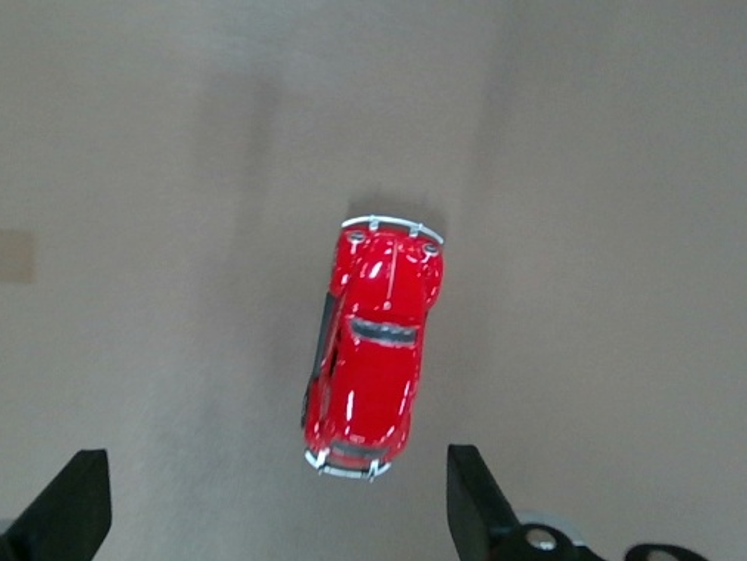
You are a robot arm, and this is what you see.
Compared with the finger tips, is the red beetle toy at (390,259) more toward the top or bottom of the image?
Top
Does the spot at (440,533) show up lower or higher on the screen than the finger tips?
Lower
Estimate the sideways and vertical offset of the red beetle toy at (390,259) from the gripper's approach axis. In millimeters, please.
Right: 40mm / up: 49mm
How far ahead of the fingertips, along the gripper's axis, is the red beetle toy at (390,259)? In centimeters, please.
Roughly 7.5cm
